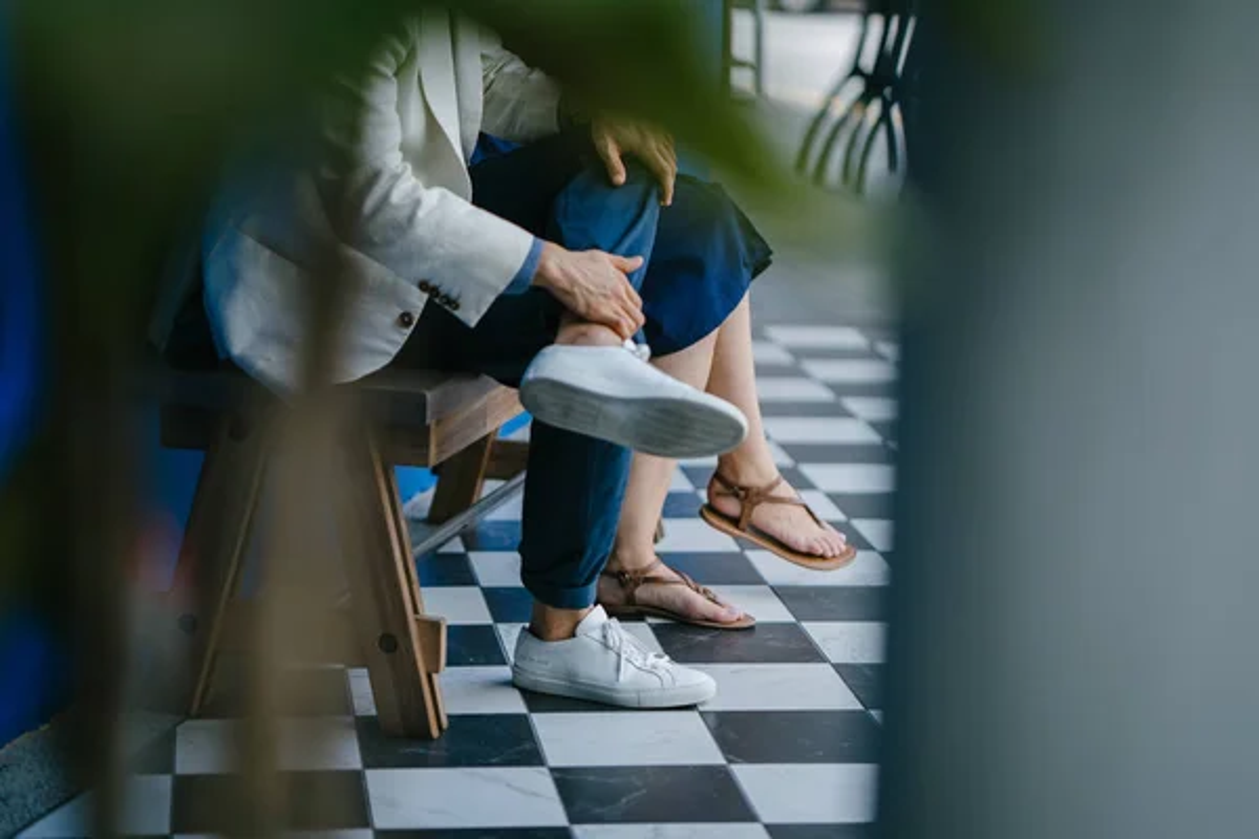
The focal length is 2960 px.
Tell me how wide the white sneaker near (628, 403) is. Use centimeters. approximately 12.5 cm
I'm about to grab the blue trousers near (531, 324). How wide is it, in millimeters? approximately 393 mm
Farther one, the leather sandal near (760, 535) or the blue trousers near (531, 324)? the leather sandal
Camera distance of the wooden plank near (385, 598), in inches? approximately 156.8 in
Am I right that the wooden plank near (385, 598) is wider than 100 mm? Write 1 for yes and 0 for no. 0
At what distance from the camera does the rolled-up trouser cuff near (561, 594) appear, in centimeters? approximately 425.5 cm
